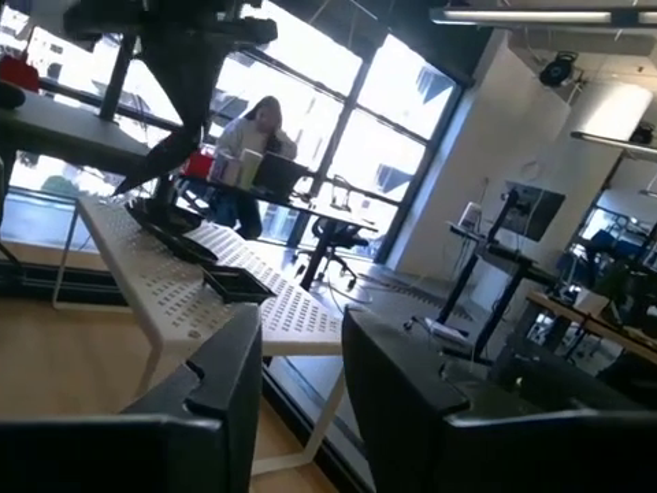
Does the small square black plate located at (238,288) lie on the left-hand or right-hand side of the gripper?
left
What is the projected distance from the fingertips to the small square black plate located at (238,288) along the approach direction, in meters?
0.297 m
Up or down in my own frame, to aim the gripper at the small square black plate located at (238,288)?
down
